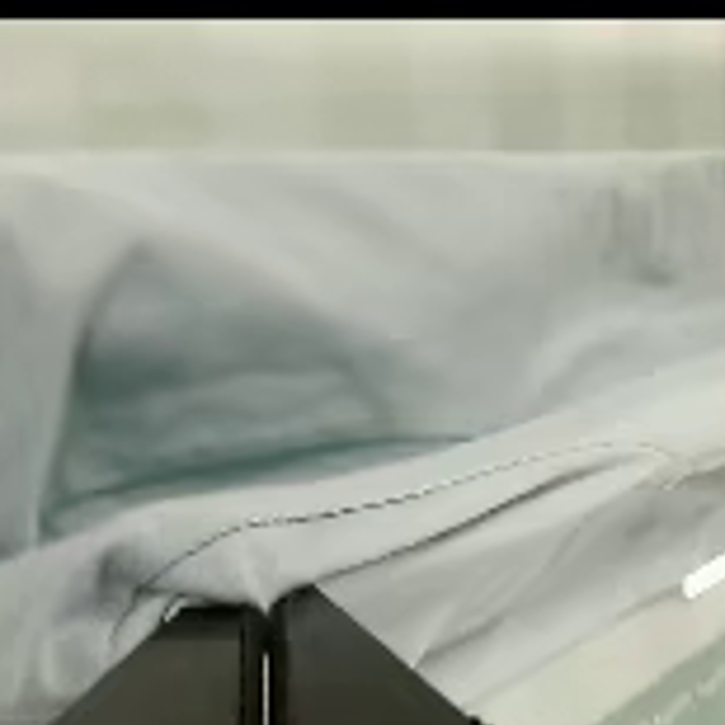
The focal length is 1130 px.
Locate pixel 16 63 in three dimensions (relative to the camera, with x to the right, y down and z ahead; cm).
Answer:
(-7.7, -6.7, 25.1)

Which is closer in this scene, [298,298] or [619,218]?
[298,298]

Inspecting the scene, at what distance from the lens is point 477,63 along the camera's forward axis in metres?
0.367

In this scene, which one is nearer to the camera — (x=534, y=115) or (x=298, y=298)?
(x=298, y=298)

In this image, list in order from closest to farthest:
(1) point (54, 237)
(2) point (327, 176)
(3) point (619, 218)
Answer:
(1) point (54, 237) < (2) point (327, 176) < (3) point (619, 218)

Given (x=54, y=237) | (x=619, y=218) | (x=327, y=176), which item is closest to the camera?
(x=54, y=237)

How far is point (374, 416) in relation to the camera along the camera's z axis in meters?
0.337

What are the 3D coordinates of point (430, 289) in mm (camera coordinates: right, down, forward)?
(21, -22, 353)

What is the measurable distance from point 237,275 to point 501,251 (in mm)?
116

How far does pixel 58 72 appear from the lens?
0.849 feet

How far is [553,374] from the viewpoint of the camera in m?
0.402

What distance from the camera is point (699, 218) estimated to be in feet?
1.518

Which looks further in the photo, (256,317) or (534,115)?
(534,115)

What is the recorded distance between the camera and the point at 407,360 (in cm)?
34.3

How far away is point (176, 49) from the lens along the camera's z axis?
28.2 cm

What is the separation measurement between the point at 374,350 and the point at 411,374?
0.018 metres

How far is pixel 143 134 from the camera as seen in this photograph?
0.277m

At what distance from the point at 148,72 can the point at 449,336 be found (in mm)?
130

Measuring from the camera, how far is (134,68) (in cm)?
27.4

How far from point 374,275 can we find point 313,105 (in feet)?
0.171

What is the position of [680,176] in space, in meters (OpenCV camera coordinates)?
(0.123, -0.072, 0.454)

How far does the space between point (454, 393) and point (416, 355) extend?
2.3cm

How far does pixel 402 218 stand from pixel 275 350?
0.066 meters
